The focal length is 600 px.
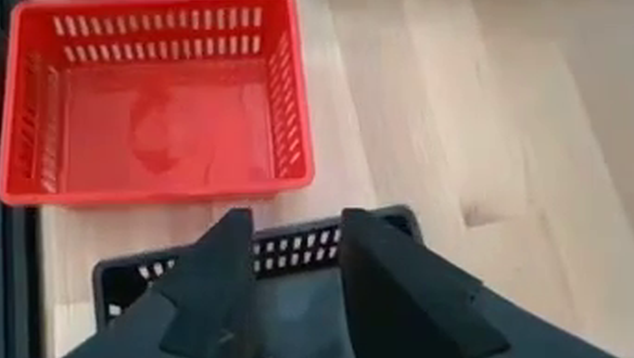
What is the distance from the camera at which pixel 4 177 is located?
27.1 cm

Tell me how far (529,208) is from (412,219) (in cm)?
10.0

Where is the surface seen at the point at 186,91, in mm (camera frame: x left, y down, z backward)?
(79, -53, -356)

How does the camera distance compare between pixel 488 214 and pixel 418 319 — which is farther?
pixel 488 214

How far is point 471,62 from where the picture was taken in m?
0.385

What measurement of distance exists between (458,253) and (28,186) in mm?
234

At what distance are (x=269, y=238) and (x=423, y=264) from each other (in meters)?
0.216

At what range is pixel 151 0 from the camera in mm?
313

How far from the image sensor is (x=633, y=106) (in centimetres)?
38.9

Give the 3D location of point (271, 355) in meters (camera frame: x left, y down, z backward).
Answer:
(0.024, 0.091, -0.316)

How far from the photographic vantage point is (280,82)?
0.340m

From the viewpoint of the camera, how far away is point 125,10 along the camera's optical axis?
314 mm

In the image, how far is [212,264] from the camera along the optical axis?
0.081 metres

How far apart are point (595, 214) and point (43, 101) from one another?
322 mm

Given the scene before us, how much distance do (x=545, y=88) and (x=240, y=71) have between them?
7.43 inches

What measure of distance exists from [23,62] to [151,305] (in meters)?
0.281

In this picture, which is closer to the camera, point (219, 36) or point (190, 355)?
point (190, 355)

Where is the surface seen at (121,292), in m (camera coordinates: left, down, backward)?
(0.095, 0.055, -0.287)

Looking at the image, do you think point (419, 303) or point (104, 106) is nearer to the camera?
point (419, 303)

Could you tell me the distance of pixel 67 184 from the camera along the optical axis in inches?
13.00

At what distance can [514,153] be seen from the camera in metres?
0.370
